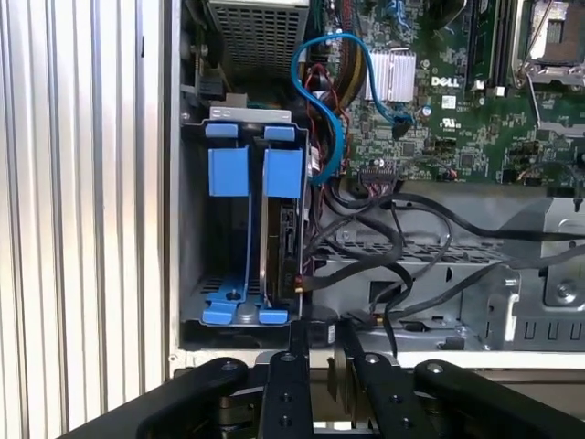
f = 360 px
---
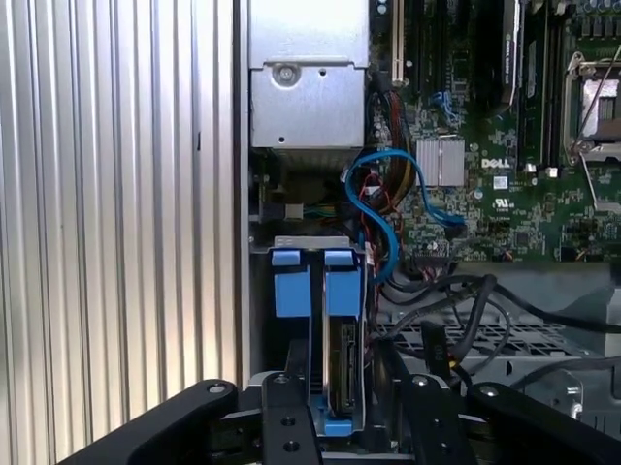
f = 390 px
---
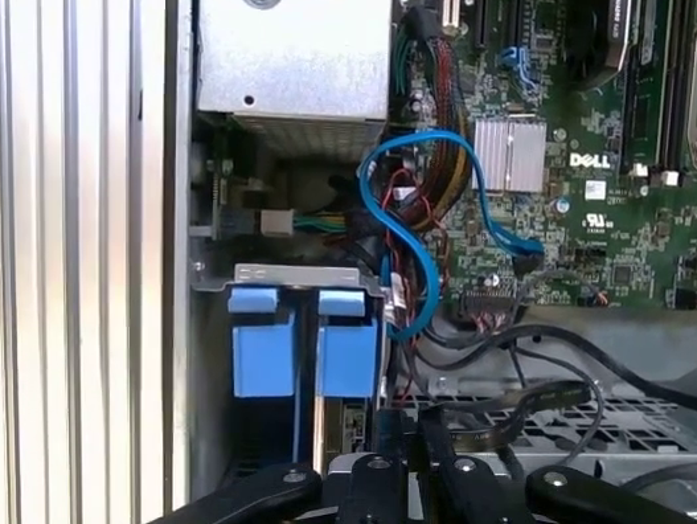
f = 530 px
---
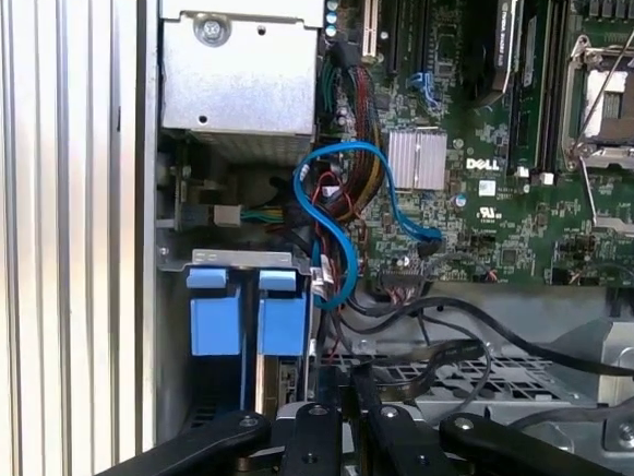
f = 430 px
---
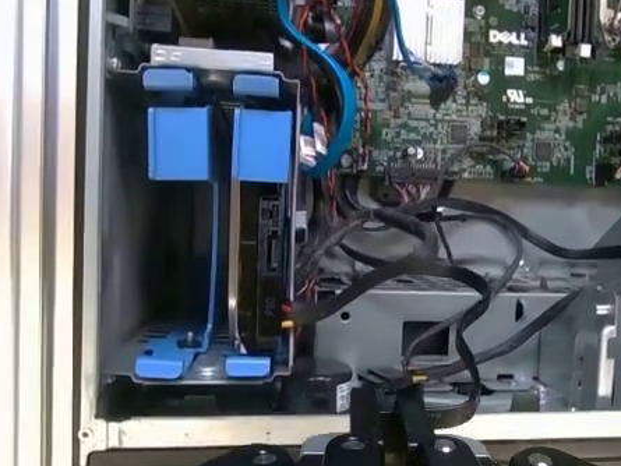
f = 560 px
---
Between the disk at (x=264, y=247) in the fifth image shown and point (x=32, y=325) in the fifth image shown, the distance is 21.1 centimetres.
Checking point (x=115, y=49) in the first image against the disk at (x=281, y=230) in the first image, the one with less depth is the disk at (x=281, y=230) in the first image.
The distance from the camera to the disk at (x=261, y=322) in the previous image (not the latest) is 19.2 centimetres.
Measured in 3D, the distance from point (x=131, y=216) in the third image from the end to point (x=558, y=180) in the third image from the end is 26.7 centimetres.
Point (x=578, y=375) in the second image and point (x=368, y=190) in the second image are 21.2 centimetres apart.
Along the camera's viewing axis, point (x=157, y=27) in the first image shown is 33.1 centimetres out.
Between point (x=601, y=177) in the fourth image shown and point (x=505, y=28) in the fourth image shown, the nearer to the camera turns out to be point (x=505, y=28) in the fourth image shown.
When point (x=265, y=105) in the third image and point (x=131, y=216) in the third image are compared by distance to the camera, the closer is point (x=265, y=105) in the third image.
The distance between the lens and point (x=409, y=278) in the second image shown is 36.4 centimetres.
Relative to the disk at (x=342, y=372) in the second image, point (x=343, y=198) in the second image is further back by 8.2 centimetres.
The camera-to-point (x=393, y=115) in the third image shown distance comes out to 31.2 centimetres.
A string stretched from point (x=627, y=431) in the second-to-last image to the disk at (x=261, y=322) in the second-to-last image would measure 25.3 centimetres.
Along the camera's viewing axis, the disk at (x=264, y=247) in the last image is 21.1 centimetres out.
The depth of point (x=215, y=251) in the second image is 37.8 centimetres.
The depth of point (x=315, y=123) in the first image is 27.5 centimetres.
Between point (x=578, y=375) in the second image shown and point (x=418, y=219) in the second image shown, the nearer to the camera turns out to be point (x=578, y=375) in the second image shown.
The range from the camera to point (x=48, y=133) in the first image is 33.0 centimetres.
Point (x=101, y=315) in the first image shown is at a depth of 35.4 centimetres.
